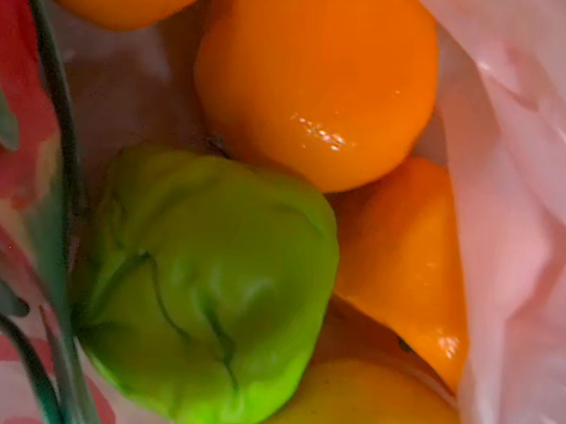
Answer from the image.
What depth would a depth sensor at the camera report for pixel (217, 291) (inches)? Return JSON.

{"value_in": 5.2}

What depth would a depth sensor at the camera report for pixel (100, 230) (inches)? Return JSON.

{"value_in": 5.4}

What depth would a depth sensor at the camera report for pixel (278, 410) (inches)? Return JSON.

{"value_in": 6.2}

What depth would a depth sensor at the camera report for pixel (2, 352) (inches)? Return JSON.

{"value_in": 6.6}

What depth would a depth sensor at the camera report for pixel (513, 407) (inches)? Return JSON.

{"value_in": 5.5}

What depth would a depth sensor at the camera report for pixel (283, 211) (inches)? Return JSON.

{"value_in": 5.5}

